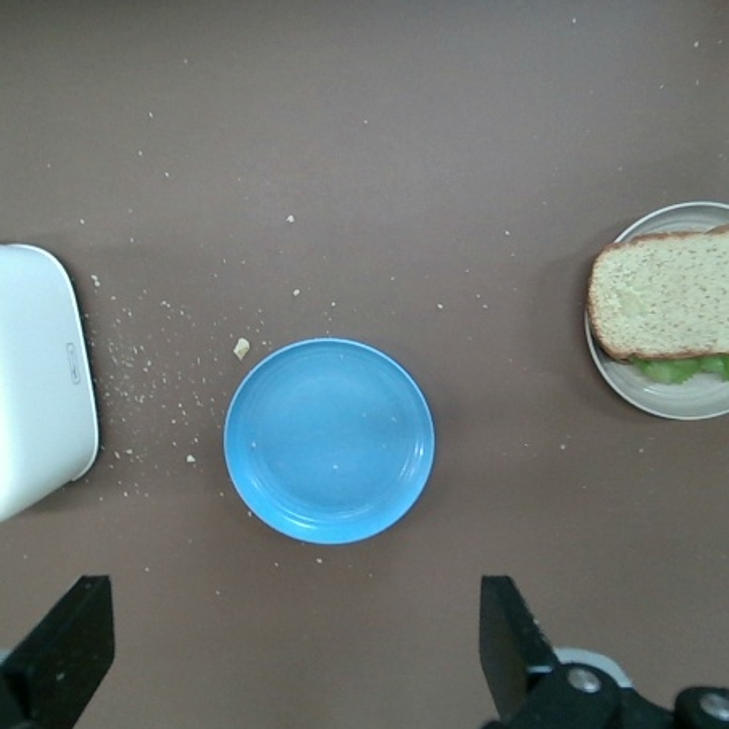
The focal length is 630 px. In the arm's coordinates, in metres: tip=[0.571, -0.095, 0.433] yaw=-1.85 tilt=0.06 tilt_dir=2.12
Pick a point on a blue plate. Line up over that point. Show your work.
Blue plate: at (327, 422)
Where the gripper would land: (347, 358)
Gap right in the image ~ -0.020 m
Gap up in the image ~ -0.063 m
Image right, in the arm's axes = (cos(yaw), sin(yaw)) = (cos(-1.85), sin(-1.85)) = (-0.276, -0.961)
Image up, in the arm's axes = (-sin(yaw), cos(yaw)) = (0.961, -0.276)
Move = gap right * image right + gap up * image up = -0.020 * (-0.276, -0.961) + (-0.063) * (0.961, -0.276) = (-0.055, 0.037) m
Target = tip + move = (0.571, -0.095) + (-0.055, 0.037) = (0.516, -0.058) m
Distance to move = sqrt((-0.055)**2 + 0.037**2) = 0.066 m
Lined up before moving (within 0.02 m)? 0.066 >= 0.02, so no
